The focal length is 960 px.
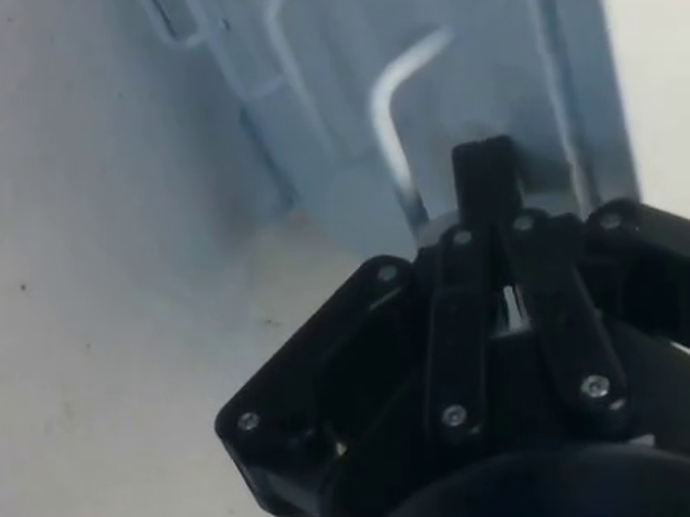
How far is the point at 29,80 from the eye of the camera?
489mm

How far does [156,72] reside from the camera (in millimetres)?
518

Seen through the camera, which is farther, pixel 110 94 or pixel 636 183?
pixel 110 94

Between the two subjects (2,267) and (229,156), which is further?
(229,156)

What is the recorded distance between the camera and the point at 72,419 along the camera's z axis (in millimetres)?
585

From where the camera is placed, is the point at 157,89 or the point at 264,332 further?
the point at 264,332

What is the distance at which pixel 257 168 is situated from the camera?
575 mm

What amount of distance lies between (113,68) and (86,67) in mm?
14

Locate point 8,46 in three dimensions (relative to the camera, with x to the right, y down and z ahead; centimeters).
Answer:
(-16.1, -10.1, 47.8)

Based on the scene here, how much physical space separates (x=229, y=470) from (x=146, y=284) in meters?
0.17

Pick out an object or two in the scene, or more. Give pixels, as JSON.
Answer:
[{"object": "handle", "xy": [384, 110]}]

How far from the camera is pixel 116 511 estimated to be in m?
0.63

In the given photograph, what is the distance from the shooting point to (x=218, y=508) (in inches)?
26.55

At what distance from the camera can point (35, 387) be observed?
1.848ft

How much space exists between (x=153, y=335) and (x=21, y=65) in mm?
178

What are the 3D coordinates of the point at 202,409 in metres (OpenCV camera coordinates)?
(-0.094, 0.099, 0.630)

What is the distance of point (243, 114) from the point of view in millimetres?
553

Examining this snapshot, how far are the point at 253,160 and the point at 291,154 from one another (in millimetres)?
58
